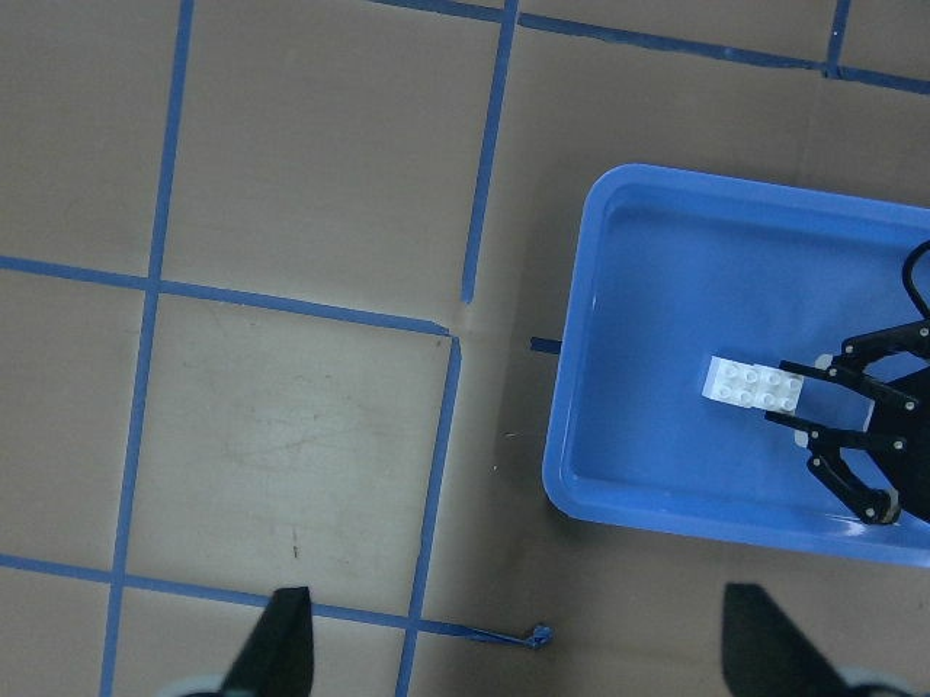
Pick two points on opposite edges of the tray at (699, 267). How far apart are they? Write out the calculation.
Real size ≈ 26.4 cm
Edge pixels: (732, 541), (783, 187)
Size in the image = √((783 - 732)² + (541 - 187)²) = 358 px
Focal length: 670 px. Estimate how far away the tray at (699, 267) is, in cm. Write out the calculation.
Distance from the camera = focal length × real size / size in the image = 670 × 26.4 / 358 = 49.4 cm
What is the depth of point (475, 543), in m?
0.537
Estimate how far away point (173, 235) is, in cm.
51.8
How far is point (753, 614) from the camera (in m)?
0.130
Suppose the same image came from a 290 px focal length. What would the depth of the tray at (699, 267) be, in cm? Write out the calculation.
Distance from the camera = focal length × real size / size in the image = 290 × 26.4 / 358 = 21.4 cm
